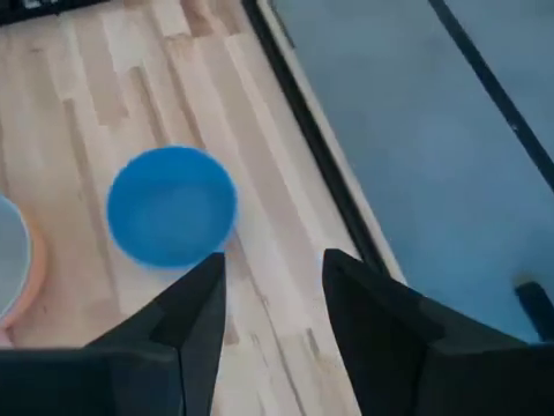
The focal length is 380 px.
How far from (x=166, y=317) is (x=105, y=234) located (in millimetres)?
451

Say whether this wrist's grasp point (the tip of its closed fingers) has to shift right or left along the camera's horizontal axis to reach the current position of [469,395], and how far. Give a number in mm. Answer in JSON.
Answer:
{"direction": "right", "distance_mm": 26}

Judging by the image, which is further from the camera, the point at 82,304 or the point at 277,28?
the point at 277,28

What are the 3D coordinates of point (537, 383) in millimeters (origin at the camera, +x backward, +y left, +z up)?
(-42, -28, -19)

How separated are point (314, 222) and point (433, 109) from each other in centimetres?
133.4

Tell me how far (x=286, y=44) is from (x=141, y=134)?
0.27 metres

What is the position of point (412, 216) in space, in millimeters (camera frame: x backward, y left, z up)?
(-1427, -494, -32)

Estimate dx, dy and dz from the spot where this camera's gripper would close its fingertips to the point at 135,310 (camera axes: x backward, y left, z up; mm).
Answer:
(-334, 173, -107)

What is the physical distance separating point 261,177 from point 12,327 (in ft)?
1.19

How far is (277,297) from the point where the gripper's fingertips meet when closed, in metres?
0.38

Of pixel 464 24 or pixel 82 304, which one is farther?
pixel 464 24

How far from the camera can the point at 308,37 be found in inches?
65.50

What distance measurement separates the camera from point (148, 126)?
0.52m

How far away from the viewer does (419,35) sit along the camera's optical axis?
69.44 inches

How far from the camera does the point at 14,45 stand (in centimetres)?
53.4

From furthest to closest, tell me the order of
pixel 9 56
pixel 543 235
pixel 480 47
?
pixel 480 47
pixel 543 235
pixel 9 56

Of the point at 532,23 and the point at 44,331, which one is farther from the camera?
the point at 532,23

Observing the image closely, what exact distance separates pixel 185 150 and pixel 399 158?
4.012 feet

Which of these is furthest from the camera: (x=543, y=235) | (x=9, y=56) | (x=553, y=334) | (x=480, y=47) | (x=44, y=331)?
(x=480, y=47)

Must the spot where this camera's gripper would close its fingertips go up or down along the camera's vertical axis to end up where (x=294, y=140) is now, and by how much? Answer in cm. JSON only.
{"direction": "up", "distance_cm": 11.7}

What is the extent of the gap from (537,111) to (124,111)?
5.881 ft

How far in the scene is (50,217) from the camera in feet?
1.51

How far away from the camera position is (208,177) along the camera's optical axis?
0.47m

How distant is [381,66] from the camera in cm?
166.5

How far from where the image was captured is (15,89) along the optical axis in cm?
51.1

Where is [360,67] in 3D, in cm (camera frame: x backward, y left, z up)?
(-164.8, -35.6, 60.4)

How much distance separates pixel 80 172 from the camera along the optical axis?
48.7 cm
